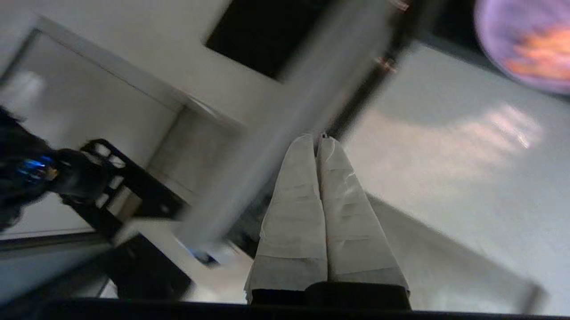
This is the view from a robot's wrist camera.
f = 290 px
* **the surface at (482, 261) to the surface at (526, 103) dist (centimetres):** 25
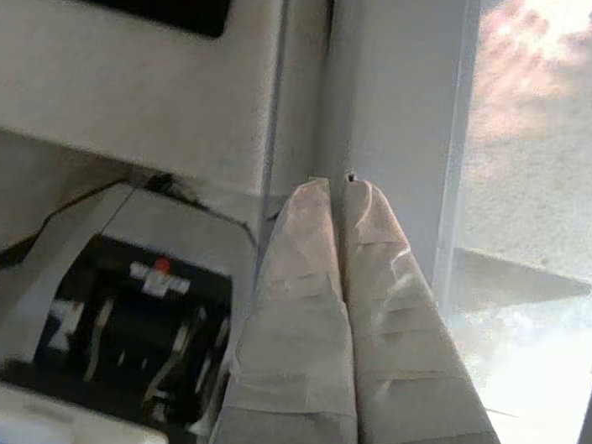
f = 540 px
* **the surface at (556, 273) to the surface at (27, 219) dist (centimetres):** 103
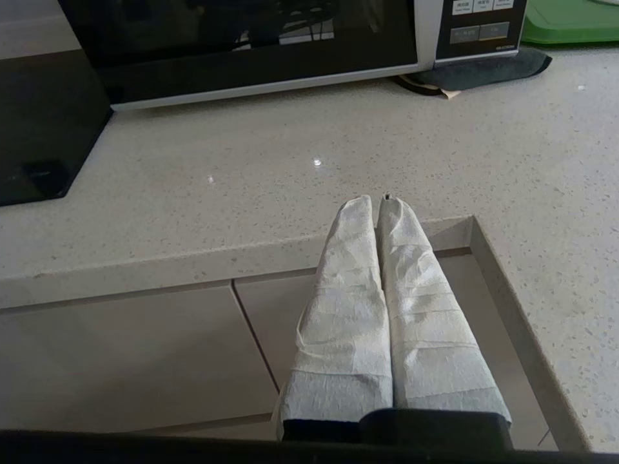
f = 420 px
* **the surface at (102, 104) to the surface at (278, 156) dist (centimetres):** 29
